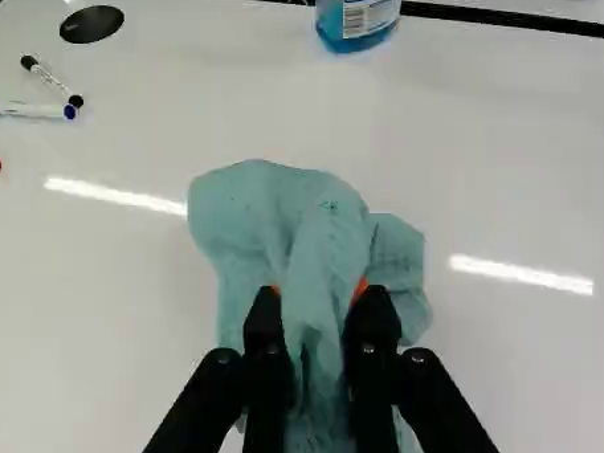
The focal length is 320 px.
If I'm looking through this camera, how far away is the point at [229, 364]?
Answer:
About 12.1 centimetres.
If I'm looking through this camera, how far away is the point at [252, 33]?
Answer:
About 43.4 centimetres.
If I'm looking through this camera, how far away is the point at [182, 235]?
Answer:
About 30.2 centimetres.
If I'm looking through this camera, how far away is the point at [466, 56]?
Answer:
About 39.8 centimetres.
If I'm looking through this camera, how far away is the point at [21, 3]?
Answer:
About 49.3 centimetres.
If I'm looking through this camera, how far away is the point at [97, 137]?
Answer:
About 36.2 centimetres.
